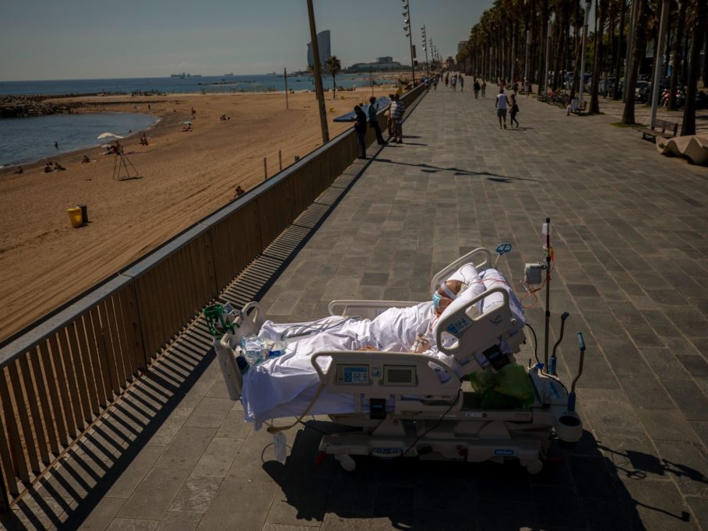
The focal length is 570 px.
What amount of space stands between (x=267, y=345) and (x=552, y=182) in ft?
39.0

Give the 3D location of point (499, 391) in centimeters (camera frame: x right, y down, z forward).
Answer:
(108, 93, 424)

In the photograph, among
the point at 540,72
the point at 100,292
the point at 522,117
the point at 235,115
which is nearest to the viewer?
the point at 100,292

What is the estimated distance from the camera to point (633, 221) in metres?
10.9

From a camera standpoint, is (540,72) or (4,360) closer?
(4,360)

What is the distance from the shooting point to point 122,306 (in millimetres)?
5354

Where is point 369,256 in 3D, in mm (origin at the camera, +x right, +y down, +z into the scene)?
(254, -146, 9327)

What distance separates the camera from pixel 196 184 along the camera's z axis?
23.7m

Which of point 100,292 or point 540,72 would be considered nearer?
point 100,292

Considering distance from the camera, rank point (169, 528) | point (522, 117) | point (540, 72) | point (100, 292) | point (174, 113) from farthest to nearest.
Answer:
point (174, 113)
point (540, 72)
point (522, 117)
point (100, 292)
point (169, 528)

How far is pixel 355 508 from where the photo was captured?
13.1ft

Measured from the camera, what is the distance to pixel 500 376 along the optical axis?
14.0 ft

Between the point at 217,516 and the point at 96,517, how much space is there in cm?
85

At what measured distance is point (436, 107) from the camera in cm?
4110

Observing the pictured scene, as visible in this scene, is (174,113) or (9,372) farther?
(174,113)

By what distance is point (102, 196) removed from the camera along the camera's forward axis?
23127 millimetres

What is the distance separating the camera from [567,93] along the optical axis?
55.4 metres

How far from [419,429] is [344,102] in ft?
256

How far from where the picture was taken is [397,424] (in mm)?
4323

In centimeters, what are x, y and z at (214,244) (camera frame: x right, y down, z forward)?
(-182, -28, 750)

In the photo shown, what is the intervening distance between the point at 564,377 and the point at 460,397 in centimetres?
189

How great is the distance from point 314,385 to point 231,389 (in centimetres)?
68

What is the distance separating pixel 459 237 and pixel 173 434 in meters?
6.57
